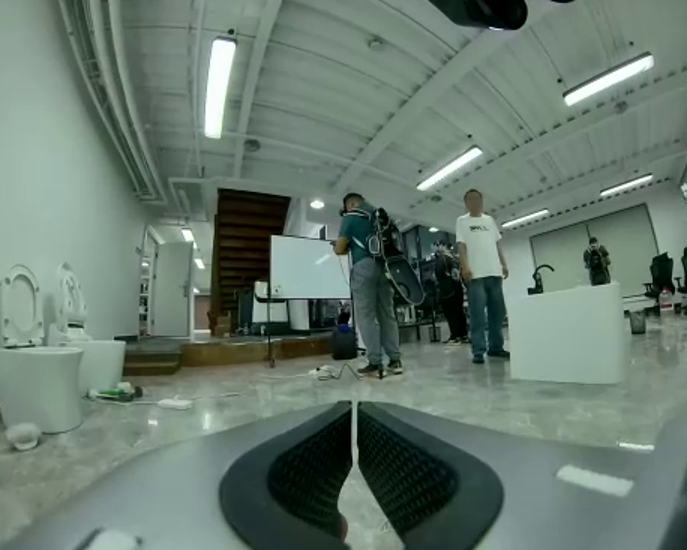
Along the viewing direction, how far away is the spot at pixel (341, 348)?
108.7 in.

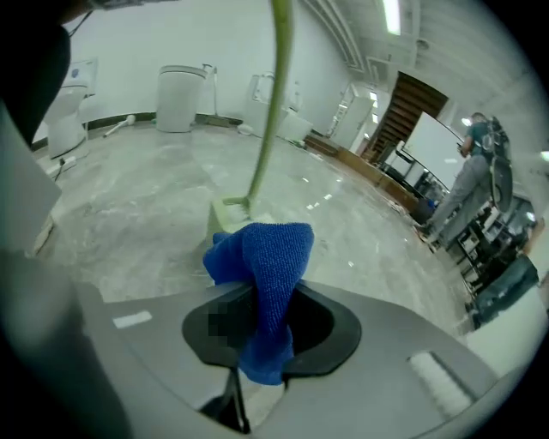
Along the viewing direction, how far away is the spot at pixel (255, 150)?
34.1 in.

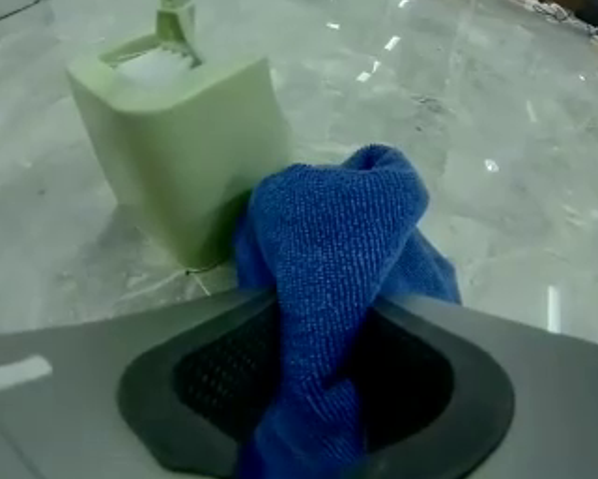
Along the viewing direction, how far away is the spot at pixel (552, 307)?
6.2 in.

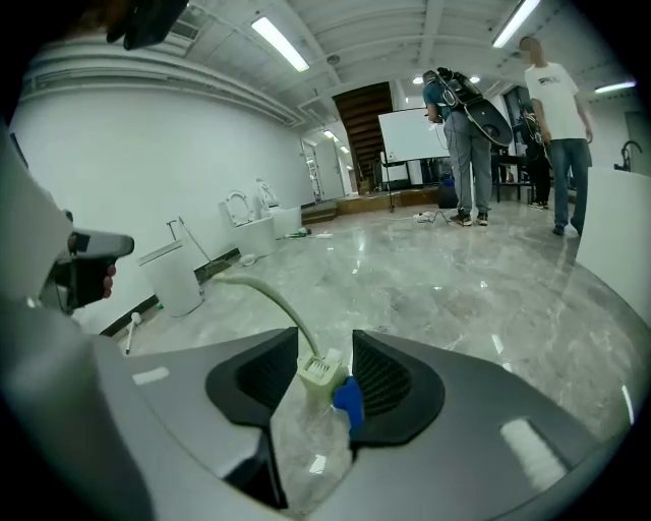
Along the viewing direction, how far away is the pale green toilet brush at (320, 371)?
11.8 in.

